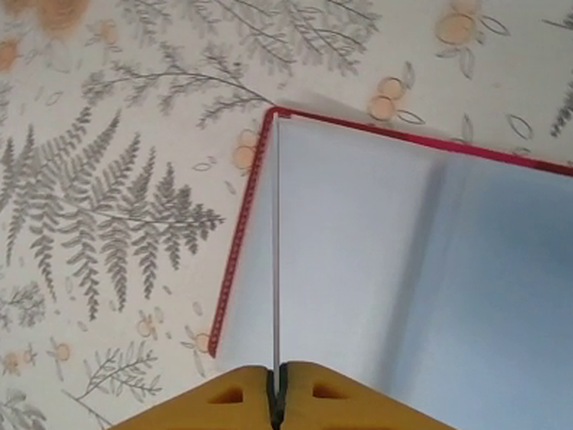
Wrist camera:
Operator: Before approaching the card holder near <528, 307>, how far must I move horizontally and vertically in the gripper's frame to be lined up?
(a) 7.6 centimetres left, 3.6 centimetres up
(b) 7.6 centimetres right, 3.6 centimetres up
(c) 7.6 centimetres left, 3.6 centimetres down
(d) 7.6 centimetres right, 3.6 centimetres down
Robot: d
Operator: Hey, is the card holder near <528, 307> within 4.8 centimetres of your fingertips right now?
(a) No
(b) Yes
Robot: a
